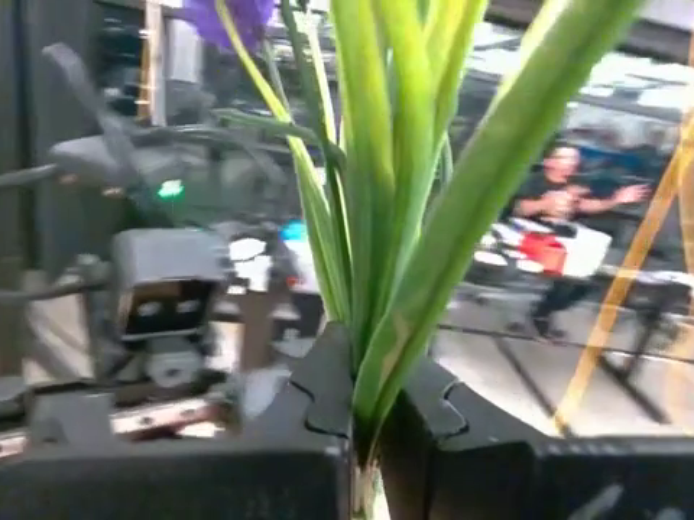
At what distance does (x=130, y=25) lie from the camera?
2847 mm

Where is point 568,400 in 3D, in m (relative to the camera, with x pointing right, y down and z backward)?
(1.295, 0.826, -2.798)

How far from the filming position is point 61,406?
0.183 metres

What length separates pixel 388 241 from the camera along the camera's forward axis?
83mm

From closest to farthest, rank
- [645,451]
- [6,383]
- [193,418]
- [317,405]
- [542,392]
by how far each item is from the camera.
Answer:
[645,451], [317,405], [6,383], [193,418], [542,392]

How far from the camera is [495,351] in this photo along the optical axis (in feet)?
10.455

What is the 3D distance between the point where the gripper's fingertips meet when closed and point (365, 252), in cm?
3.1

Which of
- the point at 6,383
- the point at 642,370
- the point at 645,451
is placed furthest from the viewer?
the point at 642,370

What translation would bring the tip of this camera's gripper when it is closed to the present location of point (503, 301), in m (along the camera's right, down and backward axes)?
(1.224, 0.305, -3.638)

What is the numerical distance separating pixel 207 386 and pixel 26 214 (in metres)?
2.721

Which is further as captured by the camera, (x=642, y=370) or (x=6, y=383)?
(x=642, y=370)

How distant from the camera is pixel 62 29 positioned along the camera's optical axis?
2330 millimetres

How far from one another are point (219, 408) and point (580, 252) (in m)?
2.512

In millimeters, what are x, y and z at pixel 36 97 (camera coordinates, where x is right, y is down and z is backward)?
(-1551, -814, -2234)

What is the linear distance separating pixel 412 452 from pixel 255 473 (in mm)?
39

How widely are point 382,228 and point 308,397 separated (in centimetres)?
3.2

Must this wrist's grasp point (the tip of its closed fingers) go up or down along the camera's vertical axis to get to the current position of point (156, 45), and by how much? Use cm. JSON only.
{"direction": "up", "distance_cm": 139.9}

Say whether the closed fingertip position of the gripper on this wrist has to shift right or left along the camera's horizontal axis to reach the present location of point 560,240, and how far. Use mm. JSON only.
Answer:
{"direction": "right", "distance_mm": 1079}

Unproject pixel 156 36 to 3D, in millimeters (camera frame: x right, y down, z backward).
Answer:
(-1216, -1428, -2904)

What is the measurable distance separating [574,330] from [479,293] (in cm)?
75.1

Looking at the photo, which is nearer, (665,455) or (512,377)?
(665,455)

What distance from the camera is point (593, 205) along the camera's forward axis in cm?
357.2

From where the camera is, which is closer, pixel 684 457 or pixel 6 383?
pixel 684 457

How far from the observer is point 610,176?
376.2 cm

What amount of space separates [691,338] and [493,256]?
273.6 cm

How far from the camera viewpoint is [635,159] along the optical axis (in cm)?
376.6

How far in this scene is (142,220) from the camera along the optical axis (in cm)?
27.3
